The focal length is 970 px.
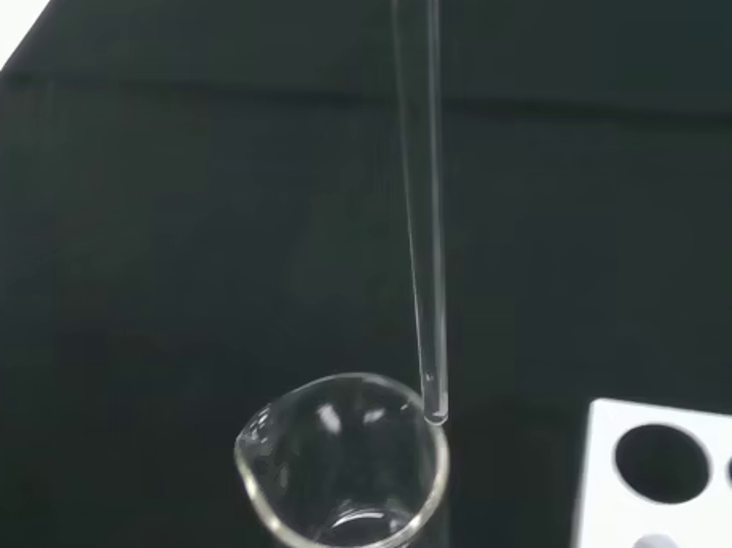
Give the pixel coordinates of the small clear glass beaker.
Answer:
(351,516)

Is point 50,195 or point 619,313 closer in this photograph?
point 619,313

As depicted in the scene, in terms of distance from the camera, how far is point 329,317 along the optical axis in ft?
1.602

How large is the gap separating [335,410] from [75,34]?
1.377ft

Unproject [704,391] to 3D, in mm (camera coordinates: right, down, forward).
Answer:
(150, 52, 444)

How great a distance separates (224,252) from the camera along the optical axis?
20.56 inches

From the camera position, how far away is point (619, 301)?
47.8cm

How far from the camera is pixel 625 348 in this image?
462 millimetres

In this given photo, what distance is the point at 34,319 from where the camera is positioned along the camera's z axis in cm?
50.5

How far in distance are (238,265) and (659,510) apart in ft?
0.878

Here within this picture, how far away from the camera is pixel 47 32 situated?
66.7 cm

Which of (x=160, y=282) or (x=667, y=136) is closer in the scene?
(x=160, y=282)

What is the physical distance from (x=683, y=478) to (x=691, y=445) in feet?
0.040

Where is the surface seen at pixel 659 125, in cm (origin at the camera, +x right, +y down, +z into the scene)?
(16.2, -8.3, 55.3)

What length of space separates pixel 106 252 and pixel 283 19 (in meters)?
0.217

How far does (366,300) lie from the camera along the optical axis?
1.617ft

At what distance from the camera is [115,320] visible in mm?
499

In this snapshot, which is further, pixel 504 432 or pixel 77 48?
pixel 77 48
